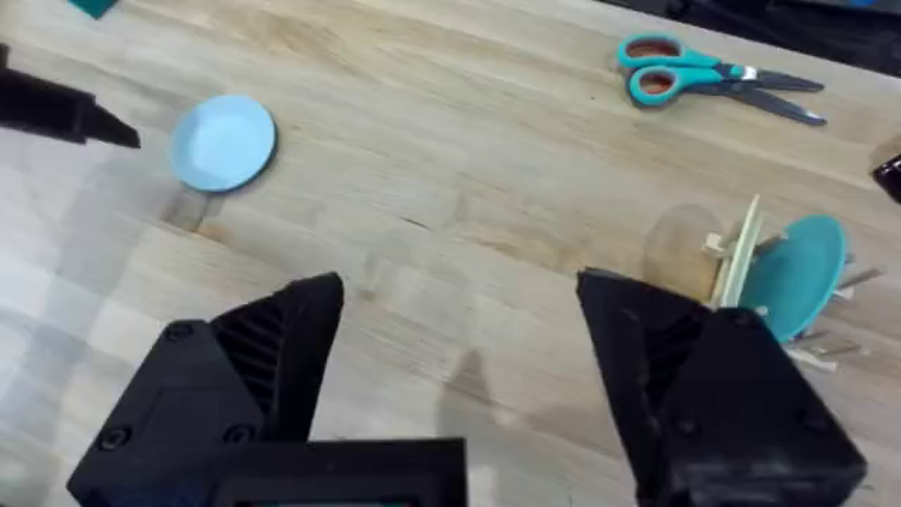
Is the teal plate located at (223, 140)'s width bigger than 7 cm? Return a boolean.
true

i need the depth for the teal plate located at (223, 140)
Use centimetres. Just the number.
55.5

